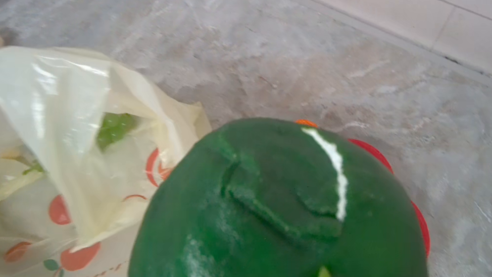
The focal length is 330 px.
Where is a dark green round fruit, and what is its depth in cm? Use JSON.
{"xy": [242, 230], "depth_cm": 6.4}
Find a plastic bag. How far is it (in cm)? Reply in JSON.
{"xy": [28, 245], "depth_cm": 38.3}
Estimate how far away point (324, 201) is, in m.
0.071
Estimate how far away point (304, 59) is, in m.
0.528
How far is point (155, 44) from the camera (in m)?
0.546
